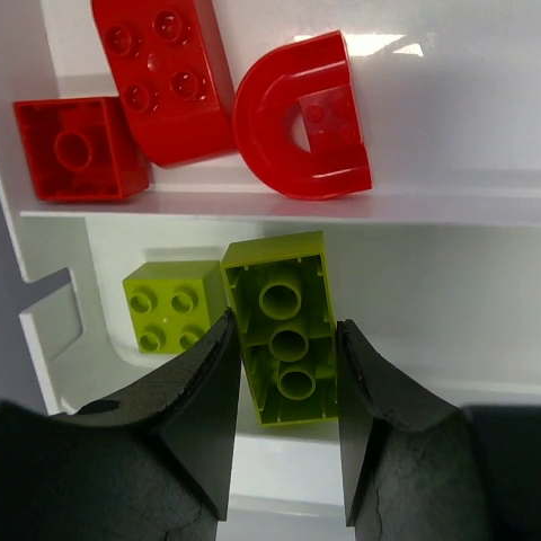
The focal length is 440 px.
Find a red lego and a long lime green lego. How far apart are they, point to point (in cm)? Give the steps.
Red lego: pixel (163, 44), depth ≈ 12.9 cm
Long lime green lego: pixel (276, 276), depth ≈ 13.6 cm
Offset across the image ≈ 7.6 cm
Depth offset = 13.6 - 12.9 = 0.7 cm
Distance = √(offset across the image² + depth offset²) = √(7.6² + 0.7²) = 7.6 cm
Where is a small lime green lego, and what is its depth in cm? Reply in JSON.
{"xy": [176, 298], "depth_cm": 16.0}
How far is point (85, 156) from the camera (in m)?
0.146
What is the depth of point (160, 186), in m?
0.165
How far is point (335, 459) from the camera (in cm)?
20.5
